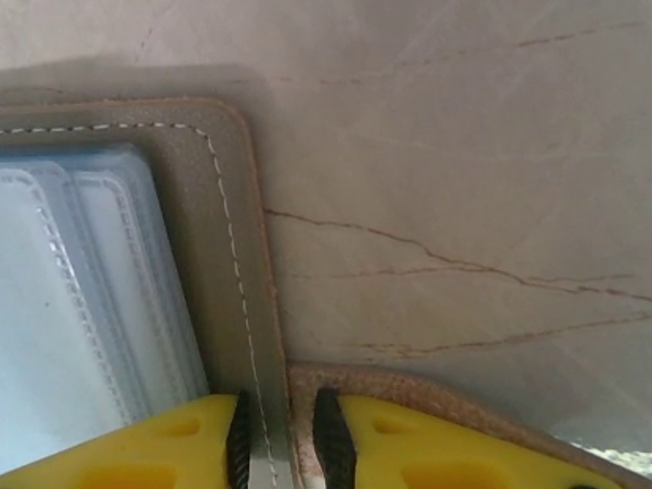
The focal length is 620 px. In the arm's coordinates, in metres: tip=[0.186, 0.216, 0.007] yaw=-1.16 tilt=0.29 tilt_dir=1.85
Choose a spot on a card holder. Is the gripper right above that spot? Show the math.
Card holder: pixel (7, 281)
Where the gripper would land: (288, 423)
Error right in the picture ≈ -0.036 m
Error up in the picture ≈ 0.025 m
Picture right, in the arm's axes = (cos(yaw), sin(yaw)) = (cos(-1.16), sin(-1.16)) = (0.399, -0.917)
Picture up, in the arm's axes = (-sin(yaw), cos(yaw)) = (0.917, 0.399)
Move = error right × picture right + error up × picture up = -0.036 × (0.399, -0.917) + 0.025 × (0.917, 0.399) = (0.009, 0.043) m
Target = tip + move = (0.186, 0.216) + (0.009, 0.043) = (0.195, 0.259) m
Length of the move = √(0.009² + 0.043²) = 0.044 m
Lined up (within 0.02 m)? 0.044 ≥ 0.02, so no
